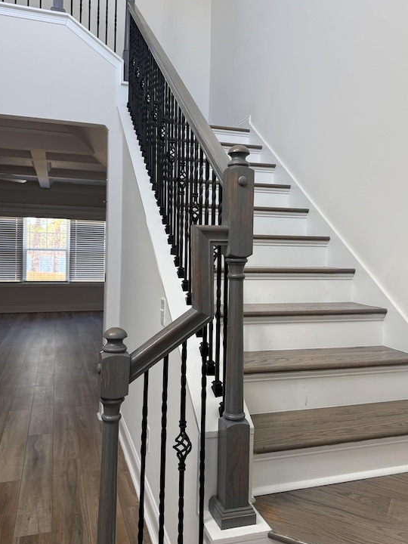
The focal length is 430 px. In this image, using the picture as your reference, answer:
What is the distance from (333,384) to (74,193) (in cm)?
874

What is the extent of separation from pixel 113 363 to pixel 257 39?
3.89m

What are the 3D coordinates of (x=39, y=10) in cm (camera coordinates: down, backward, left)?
(-201, -327, 126)

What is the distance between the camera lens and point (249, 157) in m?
3.76

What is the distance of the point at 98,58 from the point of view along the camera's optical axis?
3.45 m

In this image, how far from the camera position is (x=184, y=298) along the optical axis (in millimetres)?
1917

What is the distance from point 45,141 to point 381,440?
15.2ft

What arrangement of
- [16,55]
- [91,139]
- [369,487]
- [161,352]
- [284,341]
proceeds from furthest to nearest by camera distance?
[91,139]
[16,55]
[284,341]
[369,487]
[161,352]

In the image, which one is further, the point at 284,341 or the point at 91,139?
the point at 91,139

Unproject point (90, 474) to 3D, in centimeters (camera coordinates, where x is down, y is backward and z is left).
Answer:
(127, -276, 71)

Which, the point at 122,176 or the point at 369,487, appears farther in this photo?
the point at 122,176

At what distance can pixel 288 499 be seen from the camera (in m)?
1.56

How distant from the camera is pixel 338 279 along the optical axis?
2.61 meters

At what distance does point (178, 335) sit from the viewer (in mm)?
1309

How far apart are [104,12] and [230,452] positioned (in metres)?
5.37

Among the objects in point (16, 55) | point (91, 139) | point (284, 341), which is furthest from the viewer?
point (91, 139)

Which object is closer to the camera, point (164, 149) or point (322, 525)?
point (322, 525)

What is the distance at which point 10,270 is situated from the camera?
9525 millimetres

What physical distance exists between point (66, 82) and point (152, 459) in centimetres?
282

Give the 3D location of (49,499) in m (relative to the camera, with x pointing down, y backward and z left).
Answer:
(1.28, -2.49, 0.87)

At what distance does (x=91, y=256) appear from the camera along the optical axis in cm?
1005

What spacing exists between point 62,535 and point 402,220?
2346mm

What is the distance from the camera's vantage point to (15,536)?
85.7 inches
